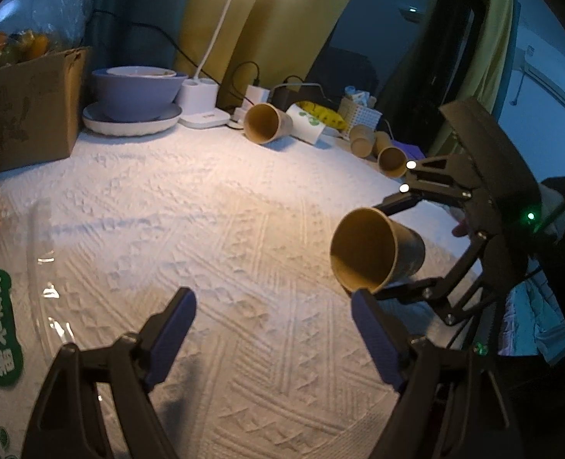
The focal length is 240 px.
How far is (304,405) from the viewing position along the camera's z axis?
0.112 meters

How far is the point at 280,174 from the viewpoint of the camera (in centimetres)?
32.4

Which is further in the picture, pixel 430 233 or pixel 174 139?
pixel 430 233

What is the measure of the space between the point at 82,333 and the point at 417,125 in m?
1.408

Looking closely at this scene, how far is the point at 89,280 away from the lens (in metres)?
0.115

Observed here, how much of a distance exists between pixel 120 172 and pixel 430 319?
371 mm

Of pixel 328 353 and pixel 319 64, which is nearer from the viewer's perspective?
pixel 328 353

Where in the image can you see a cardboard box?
[23, 108]

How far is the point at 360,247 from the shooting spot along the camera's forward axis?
0.223 meters

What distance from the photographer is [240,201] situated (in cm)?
24.4

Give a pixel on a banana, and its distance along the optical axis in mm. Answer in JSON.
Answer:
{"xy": [324, 113], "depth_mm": 551}

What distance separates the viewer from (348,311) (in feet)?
0.598

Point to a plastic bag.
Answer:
[0, 327]

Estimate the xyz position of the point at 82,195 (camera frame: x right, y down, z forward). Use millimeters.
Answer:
(-188, -33, 162)

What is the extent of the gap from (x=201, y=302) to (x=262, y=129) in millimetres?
352

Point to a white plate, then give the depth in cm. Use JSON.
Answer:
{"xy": [130, 129], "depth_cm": 25.4}

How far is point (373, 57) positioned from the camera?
667 millimetres

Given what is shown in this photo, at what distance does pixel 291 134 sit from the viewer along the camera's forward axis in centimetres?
47.5

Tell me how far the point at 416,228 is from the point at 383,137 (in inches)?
13.08

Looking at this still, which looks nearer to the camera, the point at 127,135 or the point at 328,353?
the point at 328,353

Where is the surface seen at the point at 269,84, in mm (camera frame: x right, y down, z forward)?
(-28, -333, 469)
